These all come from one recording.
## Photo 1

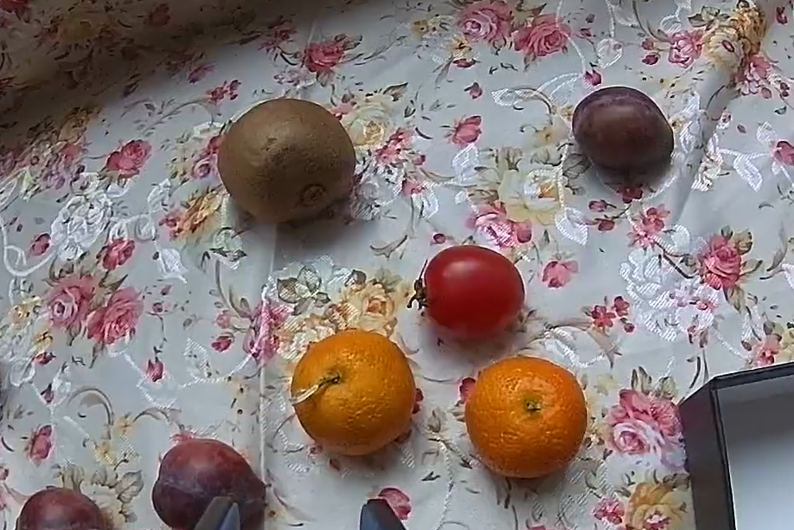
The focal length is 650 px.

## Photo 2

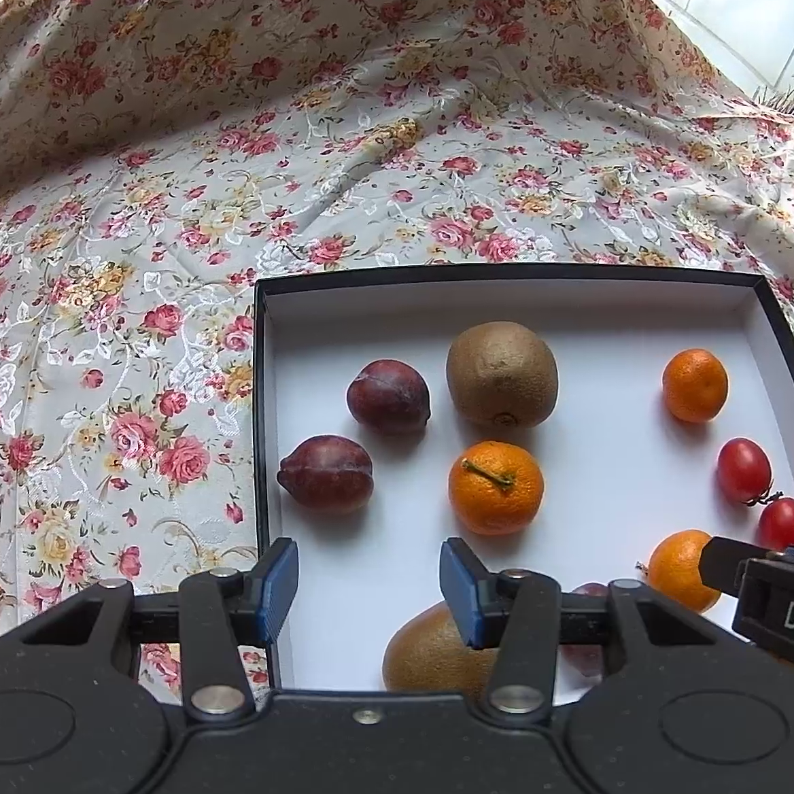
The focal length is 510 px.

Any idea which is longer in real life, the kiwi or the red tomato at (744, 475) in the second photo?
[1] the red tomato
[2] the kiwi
[2] the kiwi

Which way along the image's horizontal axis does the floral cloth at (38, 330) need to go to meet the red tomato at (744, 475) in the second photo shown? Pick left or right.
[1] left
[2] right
[2] right

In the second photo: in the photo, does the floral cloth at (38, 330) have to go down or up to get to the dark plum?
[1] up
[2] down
[2] down

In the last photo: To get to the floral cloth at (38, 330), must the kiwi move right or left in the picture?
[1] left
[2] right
[1] left

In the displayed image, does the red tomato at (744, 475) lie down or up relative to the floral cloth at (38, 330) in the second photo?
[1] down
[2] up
[1] down

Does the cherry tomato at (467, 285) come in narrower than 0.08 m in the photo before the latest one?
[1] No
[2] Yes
[2] Yes

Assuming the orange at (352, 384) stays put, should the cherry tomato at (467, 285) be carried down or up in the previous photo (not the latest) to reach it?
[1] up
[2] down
[2] down

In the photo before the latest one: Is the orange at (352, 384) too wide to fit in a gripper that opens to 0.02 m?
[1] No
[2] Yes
[2] Yes

